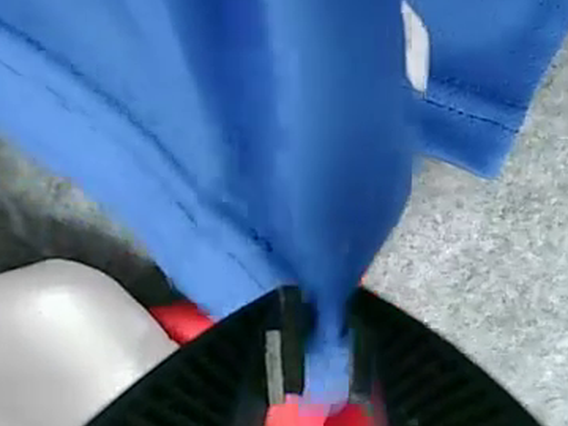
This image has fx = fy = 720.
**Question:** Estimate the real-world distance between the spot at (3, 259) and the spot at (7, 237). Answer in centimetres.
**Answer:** Roughly 0.7 cm

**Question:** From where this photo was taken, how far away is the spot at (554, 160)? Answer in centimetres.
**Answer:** Roughly 19.2 cm

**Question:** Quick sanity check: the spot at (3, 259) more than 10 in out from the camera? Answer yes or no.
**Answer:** No

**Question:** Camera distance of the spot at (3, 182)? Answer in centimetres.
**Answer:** Roughly 18.8 cm

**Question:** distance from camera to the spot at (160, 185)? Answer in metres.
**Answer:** Roughly 0.177 m

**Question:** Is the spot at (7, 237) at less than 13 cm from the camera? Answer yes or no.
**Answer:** No

